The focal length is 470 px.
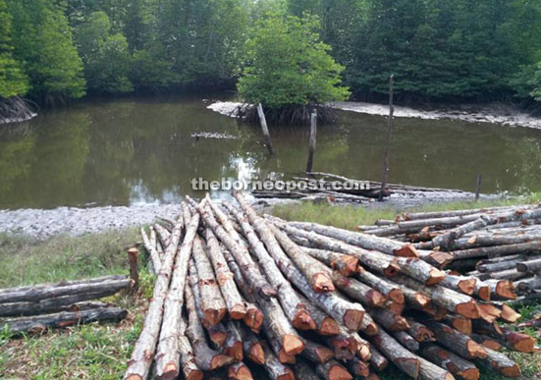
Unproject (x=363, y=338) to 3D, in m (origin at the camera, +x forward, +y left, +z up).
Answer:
(4.08, -0.81, -1.29)

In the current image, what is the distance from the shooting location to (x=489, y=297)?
3938 mm

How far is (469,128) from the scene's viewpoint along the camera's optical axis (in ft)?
82.4

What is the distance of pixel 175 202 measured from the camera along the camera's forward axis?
13.3 metres

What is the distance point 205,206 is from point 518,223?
4.58 m

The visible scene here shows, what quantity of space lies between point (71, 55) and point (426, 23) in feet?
76.3

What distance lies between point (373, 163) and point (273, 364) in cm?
1447

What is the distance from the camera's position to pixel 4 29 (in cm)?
2417

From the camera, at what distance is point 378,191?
12.7 meters

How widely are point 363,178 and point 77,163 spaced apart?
34.3 ft

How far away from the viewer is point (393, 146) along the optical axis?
67.0ft

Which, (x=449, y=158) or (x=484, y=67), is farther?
(x=484, y=67)

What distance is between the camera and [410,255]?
4.29 m

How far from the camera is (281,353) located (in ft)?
12.5

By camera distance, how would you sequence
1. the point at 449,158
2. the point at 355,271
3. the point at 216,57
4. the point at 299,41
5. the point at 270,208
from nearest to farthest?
the point at 355,271
the point at 270,208
the point at 449,158
the point at 299,41
the point at 216,57

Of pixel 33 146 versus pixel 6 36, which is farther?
pixel 6 36

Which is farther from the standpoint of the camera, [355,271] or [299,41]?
[299,41]

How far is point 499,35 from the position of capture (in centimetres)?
3047

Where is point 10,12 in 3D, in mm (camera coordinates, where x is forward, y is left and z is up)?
(26051, 14217, 9717)

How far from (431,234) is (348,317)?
2.81 meters

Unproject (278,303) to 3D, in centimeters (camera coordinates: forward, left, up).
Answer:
(417, -7, -101)

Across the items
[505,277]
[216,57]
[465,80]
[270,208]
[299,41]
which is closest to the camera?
[505,277]

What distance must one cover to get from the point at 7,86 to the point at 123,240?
18.8 m
